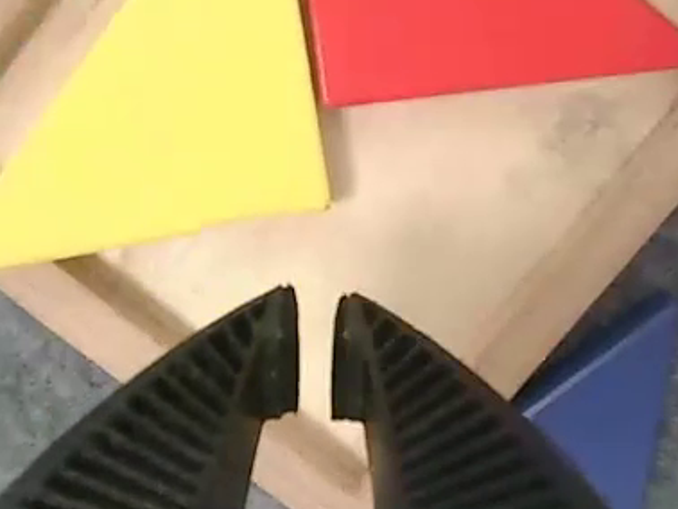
Prompt: At what distance from the camera does the yellow triangle at (165, 99) appear?
Response: 14.4 cm.

Prompt: Estimate the real-world distance between pixel (225, 388) and pixel (60, 51).
Response: 7.5 cm.

Prompt: What is the distance between the camera and pixel (533, 54)?
Response: 14.2 cm.

Prompt: Please compute the straight-line distance between pixel (508, 345) and pixel (42, 146).
Response: 9.3 cm.

Prompt: What's the camera's distance to pixel (60, 51)?
Response: 14.5 cm.

